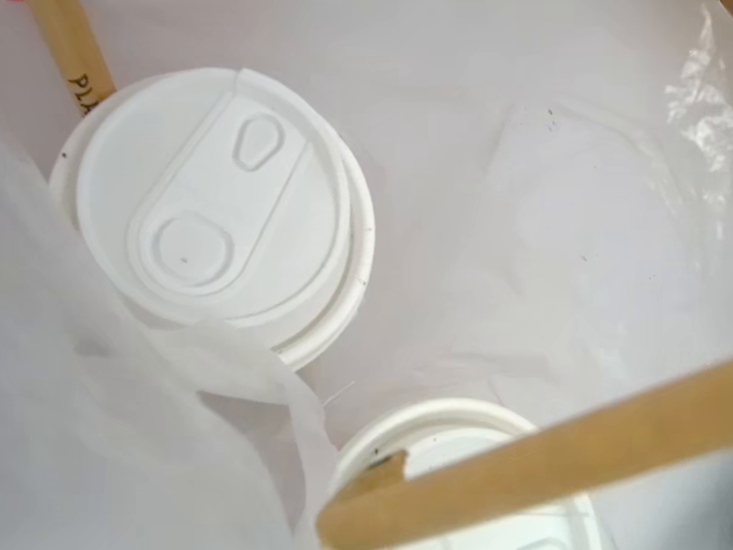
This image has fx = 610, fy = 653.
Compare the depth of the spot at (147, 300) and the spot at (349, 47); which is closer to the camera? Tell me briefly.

Closer: the spot at (147, 300)

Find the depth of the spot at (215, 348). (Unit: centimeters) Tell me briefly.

About 16.9 cm from the camera.

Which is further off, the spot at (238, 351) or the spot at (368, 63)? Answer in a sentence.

I think the spot at (368, 63).

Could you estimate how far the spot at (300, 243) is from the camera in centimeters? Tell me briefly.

About 17.4 cm.

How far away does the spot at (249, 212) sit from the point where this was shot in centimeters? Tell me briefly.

Depth: 17.4 cm.

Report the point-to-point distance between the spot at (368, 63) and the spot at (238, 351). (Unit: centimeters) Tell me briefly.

Estimated: 28.9 cm.

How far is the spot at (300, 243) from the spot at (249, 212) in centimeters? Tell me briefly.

Best guess: 1.5 cm.

